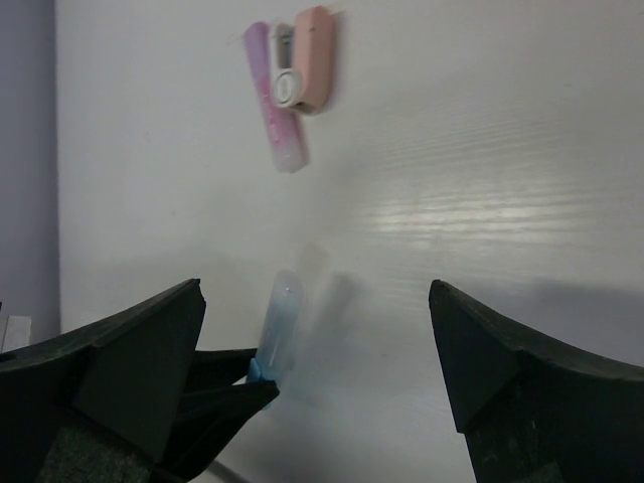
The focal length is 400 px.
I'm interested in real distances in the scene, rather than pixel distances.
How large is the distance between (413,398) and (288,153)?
183mm

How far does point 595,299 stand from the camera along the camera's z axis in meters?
0.17

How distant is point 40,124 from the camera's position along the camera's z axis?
730 mm

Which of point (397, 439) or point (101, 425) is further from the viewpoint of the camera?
point (397, 439)

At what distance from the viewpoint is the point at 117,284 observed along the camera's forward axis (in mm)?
526

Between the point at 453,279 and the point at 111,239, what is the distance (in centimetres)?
49.2

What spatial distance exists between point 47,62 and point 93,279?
0.46m

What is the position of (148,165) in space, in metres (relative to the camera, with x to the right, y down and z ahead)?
(-0.213, -0.085, 0.458)

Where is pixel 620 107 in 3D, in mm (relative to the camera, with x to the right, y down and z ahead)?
(120, -54, 161)

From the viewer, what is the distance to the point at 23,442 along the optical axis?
64mm

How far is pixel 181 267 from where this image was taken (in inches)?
16.05

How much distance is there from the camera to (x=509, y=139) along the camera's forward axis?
19.1 cm

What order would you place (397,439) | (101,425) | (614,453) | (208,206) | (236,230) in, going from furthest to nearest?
1. (208,206)
2. (236,230)
3. (397,439)
4. (101,425)
5. (614,453)

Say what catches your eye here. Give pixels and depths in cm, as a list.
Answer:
- pink pen (274, 96): 26.9 cm

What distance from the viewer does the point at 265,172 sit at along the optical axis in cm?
31.5

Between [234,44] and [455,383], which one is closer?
[455,383]

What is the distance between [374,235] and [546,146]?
0.10m

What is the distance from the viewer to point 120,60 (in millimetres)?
514
